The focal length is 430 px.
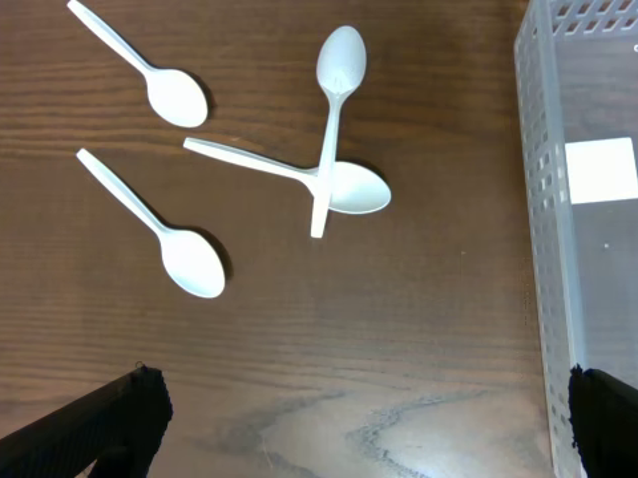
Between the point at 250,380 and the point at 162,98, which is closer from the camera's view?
the point at 250,380

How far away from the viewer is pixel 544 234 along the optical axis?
26.3 centimetres

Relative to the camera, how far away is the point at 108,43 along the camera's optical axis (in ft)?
1.204

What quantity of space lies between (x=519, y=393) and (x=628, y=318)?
0.309 ft

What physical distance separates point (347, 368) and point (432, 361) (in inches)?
2.43

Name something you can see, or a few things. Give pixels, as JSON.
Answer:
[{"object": "clear container", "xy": [626, 306]}]

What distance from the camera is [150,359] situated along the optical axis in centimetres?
34.0

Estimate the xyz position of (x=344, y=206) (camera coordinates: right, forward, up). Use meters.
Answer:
(0.019, 0.315, 0.024)

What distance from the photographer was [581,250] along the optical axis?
11.48 inches

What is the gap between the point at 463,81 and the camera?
0.317 meters

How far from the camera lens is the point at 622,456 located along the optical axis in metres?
0.073

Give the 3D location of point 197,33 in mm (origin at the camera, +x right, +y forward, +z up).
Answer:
(-96, 356, 164)

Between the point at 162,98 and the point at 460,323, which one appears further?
the point at 162,98

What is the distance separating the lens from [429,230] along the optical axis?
31.2 cm

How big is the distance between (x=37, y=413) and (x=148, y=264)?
142mm

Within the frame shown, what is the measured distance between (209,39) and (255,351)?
0.813ft

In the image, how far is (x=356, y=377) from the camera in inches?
12.31
